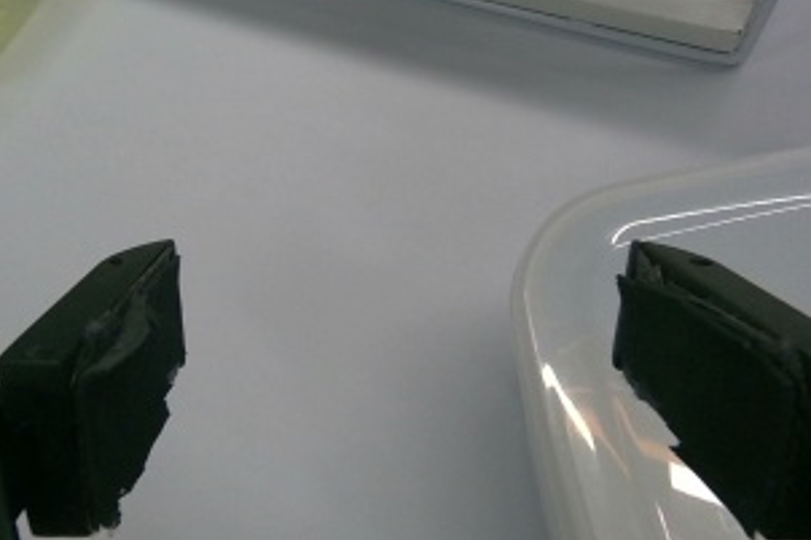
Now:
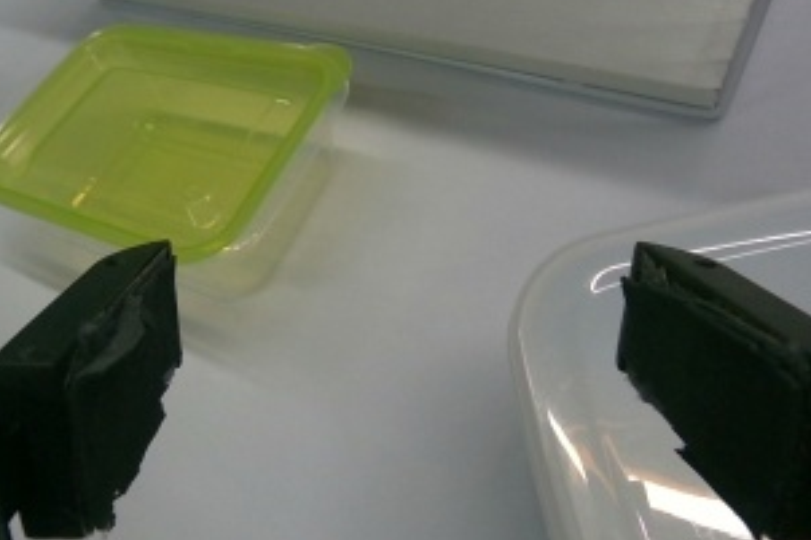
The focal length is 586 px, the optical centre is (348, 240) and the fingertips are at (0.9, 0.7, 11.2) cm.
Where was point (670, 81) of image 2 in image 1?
[686, 22]
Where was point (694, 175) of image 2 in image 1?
[702, 126]
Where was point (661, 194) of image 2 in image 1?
[670, 146]
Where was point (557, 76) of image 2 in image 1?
[562, 14]
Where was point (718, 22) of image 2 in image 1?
out of view
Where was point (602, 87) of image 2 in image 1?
[612, 27]
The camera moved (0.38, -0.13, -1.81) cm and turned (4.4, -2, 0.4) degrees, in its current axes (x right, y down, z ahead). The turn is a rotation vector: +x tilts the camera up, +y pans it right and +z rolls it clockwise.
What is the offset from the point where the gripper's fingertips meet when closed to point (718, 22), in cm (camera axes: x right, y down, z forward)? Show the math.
In image 1: out of view, so can't triangulate
Estimated depth ≈ 24.7 cm
Right of the camera ≈ 15.8 cm
Down from the camera ≈ -9.3 cm
From the fingertips = (right, down, depth) − fingertips = (15.8, -9.3, 24.7) − (0.9, 0.7, 11.2) = (14.9, -10.0, 13.5) cm
Would closing now pinch that exact spot? no
